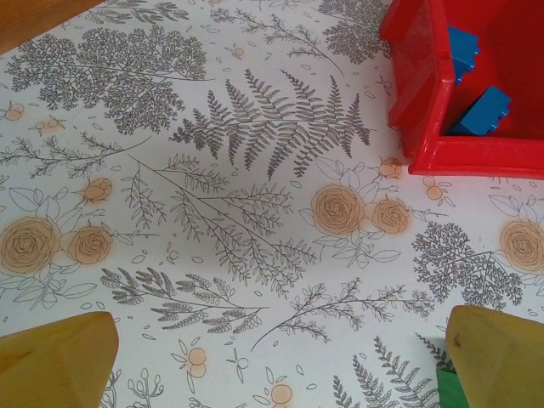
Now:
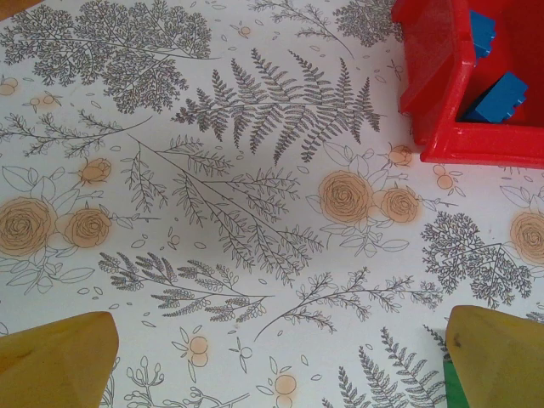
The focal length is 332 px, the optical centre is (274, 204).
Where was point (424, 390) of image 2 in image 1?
[418, 398]
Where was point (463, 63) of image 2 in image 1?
[443, 81]
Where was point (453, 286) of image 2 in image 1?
[445, 295]
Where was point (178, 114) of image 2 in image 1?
[175, 134]
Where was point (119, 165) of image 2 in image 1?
[119, 184]
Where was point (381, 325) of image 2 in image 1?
[374, 334]
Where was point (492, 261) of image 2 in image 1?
[483, 269]
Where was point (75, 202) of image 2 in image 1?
[78, 220]
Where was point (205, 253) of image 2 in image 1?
[202, 267]
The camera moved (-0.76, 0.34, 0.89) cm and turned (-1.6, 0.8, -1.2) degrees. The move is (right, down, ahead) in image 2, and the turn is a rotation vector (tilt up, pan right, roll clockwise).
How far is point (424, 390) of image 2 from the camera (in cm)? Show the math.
Match in image 1: (418, 398)
Lens distortion: small
Corrected for the turn = (418, 398) rotated by (1.6, -0.8, 1.2) degrees = (406, 388)
Parallax in x = 406 - 424 = -18 px
Pixels from centre = 406 - 274 = 132 px
Depth = (focal length · move right - pixels from centre · move ahead) / parallax = (332 · (-0.76) - 132 · 0.89) / (-18) = (-252.32 - 117.48) / (-18) = -369.8 / (-18) = 20.5 cm
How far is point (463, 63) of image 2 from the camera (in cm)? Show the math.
Match in image 1: (443, 81)
Lens distortion: small
Corrected for the turn = (443, 81) rotated by (1.6, -0.8, 1.2) degrees = (442, 75)
Parallax in x = 442 - 463 = -21 px
Pixels from centre = 442 - 274 = 168 px
Depth = (focal length · move right - pixels from centre · move ahead) / parallax = (332 · (-0.76) - 168 · 0.89) / (-21) = (-252.32 - 149.52) / (-21) = -401.84 / (-21) = 19.1 cm
